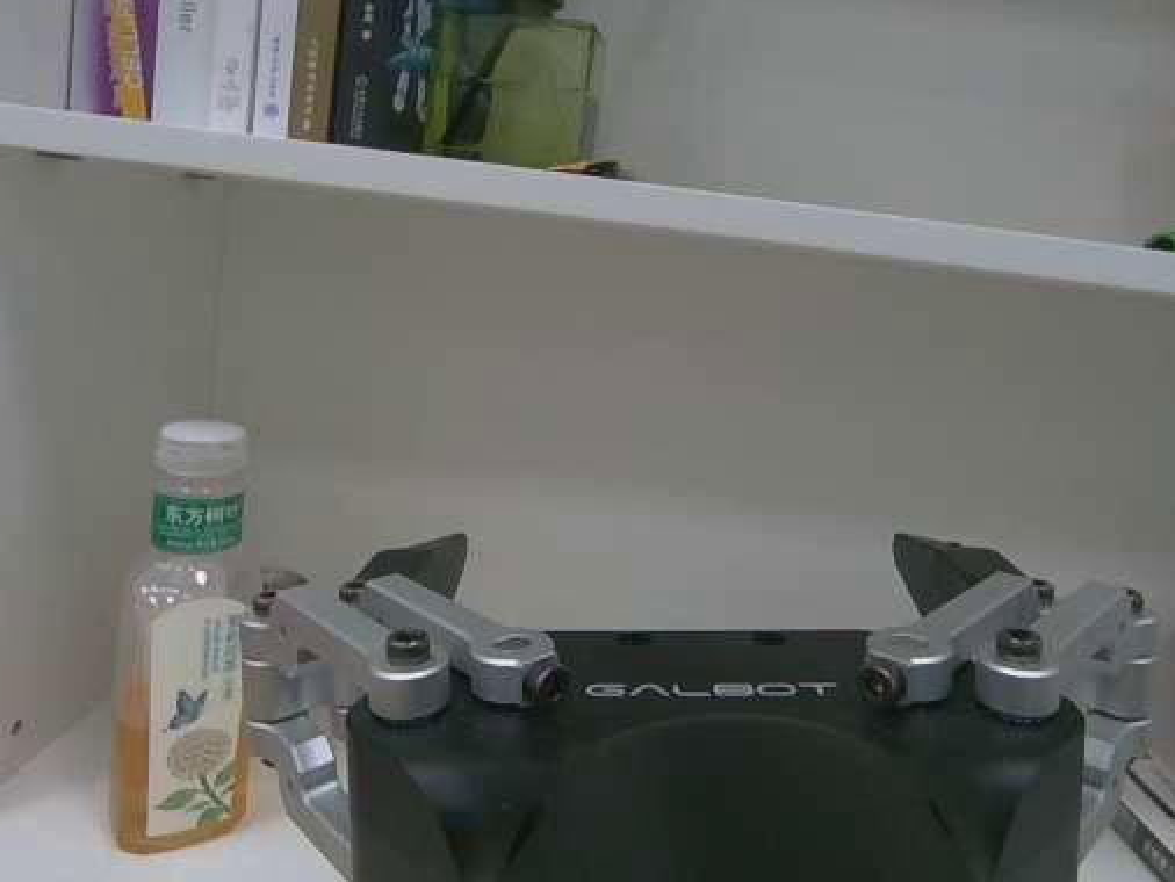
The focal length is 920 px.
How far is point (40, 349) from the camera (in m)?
0.463
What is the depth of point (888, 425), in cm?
64.9
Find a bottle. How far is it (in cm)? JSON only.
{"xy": [516, 73], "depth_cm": 50.3}
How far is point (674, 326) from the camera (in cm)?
64.4
